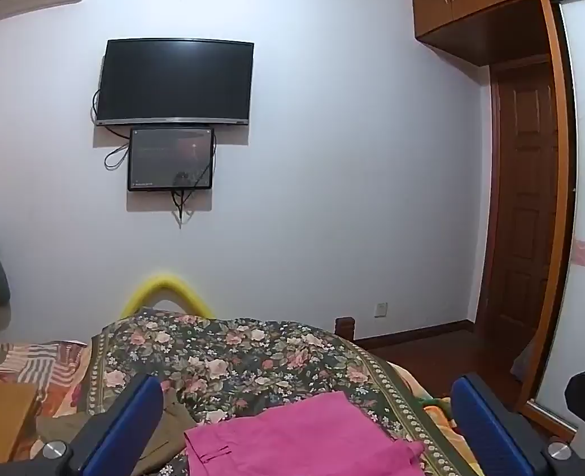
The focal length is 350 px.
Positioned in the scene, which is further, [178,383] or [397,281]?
[397,281]

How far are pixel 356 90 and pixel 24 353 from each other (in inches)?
78.55

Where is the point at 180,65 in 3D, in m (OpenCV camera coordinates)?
(-0.527, -0.824, 1.442)

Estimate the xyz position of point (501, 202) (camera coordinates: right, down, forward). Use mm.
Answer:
(1466, -291, 2133)

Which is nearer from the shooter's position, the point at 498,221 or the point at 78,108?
the point at 78,108

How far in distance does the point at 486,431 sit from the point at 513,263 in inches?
94.81

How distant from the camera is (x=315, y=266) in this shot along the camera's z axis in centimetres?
190.1

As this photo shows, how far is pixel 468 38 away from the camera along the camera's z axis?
68.37 inches

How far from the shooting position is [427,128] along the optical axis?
204.5cm

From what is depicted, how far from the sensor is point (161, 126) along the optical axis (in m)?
1.469

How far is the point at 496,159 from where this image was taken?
2.157 m

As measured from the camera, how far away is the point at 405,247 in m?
2.105

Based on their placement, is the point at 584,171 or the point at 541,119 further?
the point at 541,119

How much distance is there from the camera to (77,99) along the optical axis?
1355mm

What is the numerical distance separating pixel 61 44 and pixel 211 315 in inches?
65.16

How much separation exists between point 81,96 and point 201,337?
4.364 ft

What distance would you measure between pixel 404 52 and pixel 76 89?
74.29 inches

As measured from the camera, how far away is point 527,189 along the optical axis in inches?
74.91

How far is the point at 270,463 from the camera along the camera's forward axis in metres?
0.435

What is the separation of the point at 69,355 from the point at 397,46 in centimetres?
231.7

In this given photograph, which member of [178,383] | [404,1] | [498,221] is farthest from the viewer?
[498,221]

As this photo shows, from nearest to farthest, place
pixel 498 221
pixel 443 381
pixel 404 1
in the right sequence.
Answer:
pixel 443 381
pixel 404 1
pixel 498 221

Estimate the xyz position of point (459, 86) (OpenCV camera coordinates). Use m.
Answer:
(1.168, -1.118, 2.106)
